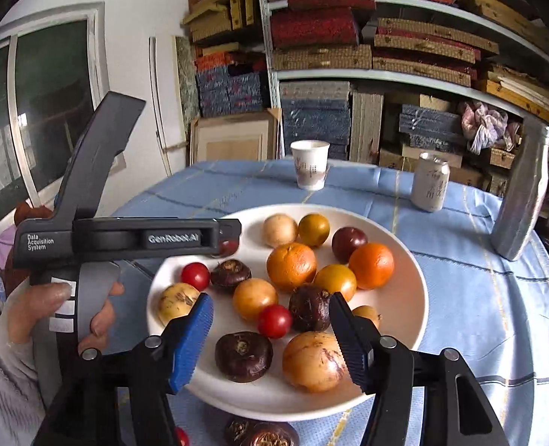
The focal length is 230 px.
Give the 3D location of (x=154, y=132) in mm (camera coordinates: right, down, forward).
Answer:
(-760, -586, 1257)

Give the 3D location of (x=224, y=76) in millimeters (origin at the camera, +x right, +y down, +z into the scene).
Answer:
(-332, -991, 1309)

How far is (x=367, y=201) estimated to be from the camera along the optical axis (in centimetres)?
38.2

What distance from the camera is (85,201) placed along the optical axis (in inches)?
3.59

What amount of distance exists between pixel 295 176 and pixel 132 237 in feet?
1.39

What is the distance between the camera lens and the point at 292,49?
0.98m

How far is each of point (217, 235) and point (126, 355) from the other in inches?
3.27

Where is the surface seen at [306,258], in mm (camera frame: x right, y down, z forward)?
(28, 31, 203)

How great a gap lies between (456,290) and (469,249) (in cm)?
9.8

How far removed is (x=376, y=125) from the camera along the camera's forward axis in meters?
1.08

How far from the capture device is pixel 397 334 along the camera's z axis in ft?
0.47

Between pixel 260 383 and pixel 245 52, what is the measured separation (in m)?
1.89

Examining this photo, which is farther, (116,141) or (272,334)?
(272,334)

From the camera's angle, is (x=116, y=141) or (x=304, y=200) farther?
(x=304, y=200)

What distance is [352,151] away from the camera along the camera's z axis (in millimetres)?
1198

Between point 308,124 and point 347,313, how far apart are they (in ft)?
4.22

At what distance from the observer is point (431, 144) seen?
36.96 inches

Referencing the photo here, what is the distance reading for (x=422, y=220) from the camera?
0.32m

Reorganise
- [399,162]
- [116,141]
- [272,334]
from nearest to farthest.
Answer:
[116,141]
[272,334]
[399,162]

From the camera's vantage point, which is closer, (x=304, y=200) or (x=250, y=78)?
(x=304, y=200)

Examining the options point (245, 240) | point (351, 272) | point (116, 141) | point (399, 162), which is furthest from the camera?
point (399, 162)

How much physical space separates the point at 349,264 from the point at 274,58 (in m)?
1.29

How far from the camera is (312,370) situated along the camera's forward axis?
0.386 ft
